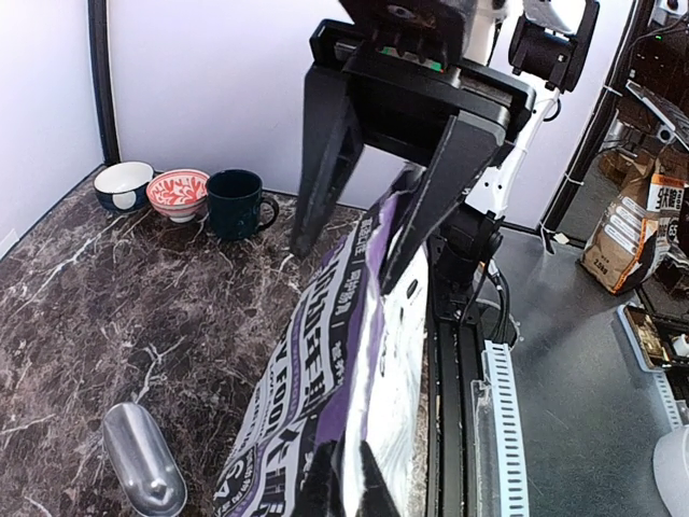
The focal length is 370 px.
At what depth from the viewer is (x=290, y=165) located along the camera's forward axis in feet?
2.420

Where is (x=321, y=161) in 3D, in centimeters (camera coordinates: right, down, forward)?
(-0.5, -3.9, 14.1)

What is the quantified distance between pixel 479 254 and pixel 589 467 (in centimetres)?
34.3

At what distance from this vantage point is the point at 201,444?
1.106 feet

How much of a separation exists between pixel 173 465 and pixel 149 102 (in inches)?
27.67

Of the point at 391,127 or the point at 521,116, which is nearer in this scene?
the point at 521,116

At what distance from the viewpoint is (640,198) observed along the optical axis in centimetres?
54.3

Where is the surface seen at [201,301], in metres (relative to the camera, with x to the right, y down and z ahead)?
(-0.181, 0.055, 0.478)

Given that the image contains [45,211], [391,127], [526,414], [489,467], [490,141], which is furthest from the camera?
[45,211]

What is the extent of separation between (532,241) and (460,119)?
69.3 centimetres

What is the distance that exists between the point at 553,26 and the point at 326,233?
468 mm

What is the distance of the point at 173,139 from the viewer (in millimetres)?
725

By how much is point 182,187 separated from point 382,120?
54.9 centimetres

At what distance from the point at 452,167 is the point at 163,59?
0.720 m

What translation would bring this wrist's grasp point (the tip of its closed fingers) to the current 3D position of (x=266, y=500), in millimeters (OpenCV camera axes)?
(-34, 54, 49)

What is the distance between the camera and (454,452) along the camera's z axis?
1.202ft

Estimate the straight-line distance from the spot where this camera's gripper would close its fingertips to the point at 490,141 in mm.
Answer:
121

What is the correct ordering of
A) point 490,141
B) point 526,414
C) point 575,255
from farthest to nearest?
point 575,255 > point 526,414 > point 490,141

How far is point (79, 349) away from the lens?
38.2 cm

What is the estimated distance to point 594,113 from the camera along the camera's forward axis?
0.549 meters

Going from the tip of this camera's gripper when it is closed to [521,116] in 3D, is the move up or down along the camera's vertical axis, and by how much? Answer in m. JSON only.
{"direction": "up", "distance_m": 0.114}

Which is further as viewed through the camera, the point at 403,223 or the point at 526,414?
the point at 526,414

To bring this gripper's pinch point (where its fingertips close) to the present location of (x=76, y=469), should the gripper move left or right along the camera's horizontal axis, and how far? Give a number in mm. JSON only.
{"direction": "left", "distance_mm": 273}

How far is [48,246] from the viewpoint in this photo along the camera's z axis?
0.498 m

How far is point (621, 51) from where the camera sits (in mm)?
449

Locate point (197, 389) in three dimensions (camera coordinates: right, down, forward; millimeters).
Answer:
(-157, 147, 384)

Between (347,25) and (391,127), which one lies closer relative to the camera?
(347,25)
